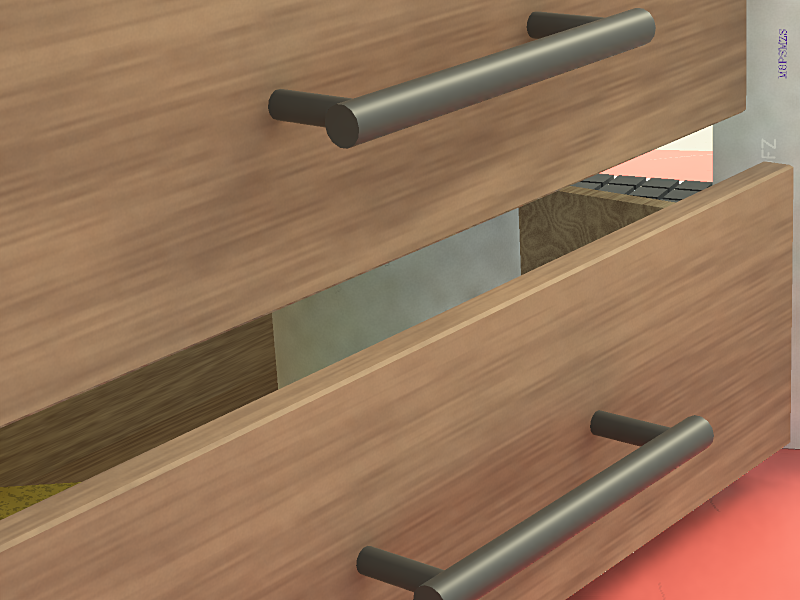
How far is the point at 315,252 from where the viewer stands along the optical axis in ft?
1.62

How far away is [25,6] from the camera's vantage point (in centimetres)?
40.6

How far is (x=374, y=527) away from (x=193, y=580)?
0.07m

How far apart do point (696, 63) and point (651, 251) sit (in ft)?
0.25

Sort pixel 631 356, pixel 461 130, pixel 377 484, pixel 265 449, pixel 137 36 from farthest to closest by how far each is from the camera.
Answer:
pixel 631 356 → pixel 461 130 → pixel 377 484 → pixel 265 449 → pixel 137 36

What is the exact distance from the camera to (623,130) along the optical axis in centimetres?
59.9

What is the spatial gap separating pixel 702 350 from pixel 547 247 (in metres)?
0.11

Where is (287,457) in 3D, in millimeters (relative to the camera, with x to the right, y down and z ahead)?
(-28, 39, 470)

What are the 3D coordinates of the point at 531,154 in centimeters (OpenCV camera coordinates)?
(3.9, -4.4, 56.2)

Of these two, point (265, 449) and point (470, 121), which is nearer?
point (265, 449)

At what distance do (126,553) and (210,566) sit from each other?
0.03m

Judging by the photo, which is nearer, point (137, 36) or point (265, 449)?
point (137, 36)

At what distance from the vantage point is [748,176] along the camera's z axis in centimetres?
64.1

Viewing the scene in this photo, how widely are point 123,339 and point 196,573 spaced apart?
0.194 feet

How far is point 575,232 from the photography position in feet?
2.33

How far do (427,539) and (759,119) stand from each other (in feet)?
0.78

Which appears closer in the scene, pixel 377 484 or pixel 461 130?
pixel 377 484

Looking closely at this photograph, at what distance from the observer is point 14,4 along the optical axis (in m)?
0.40

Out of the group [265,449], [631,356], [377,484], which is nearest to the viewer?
[265,449]

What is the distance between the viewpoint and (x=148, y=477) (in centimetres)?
43.4

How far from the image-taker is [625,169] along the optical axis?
1107mm

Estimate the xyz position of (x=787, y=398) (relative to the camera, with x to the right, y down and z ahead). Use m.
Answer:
(0.140, 0.036, 0.678)

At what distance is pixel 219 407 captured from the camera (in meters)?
0.75
